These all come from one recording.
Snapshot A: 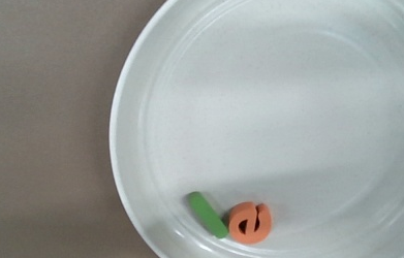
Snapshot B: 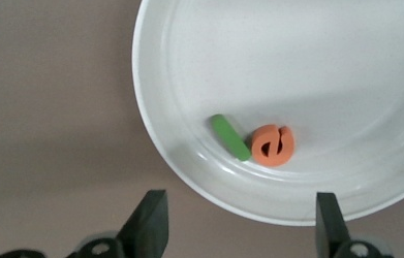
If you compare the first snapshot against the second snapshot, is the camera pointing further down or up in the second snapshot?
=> down
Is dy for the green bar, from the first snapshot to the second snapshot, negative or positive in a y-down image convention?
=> negative
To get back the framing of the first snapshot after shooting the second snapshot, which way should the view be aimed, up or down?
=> up
